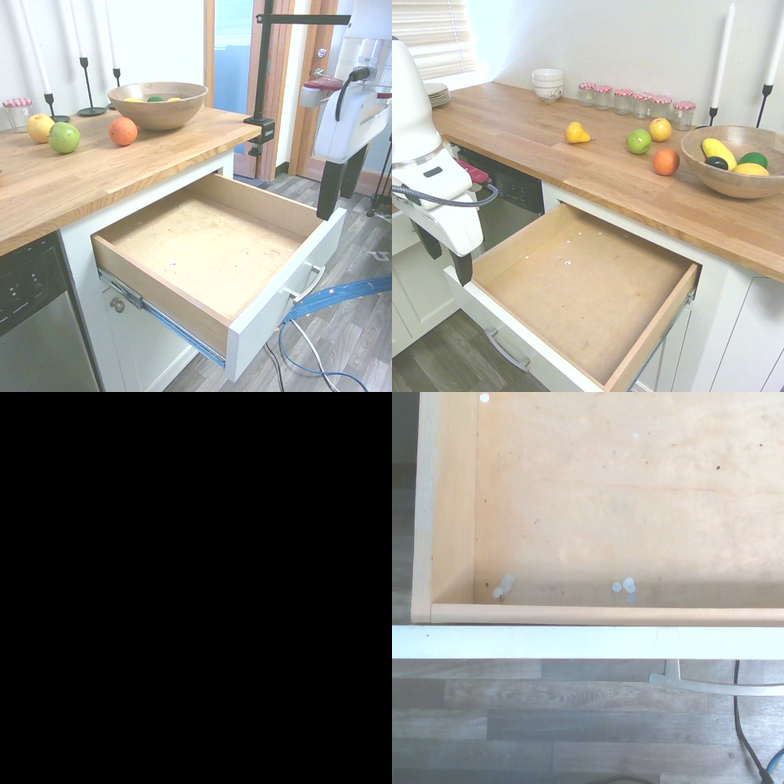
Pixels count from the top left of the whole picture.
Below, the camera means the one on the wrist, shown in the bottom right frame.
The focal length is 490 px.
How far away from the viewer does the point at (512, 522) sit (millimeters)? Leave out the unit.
382
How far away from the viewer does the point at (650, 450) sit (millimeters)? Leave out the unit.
385
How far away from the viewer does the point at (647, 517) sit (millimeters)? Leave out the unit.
381
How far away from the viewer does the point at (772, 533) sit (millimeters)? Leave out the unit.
378
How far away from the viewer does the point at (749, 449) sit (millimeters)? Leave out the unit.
384
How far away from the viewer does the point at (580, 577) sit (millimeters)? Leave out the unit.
377
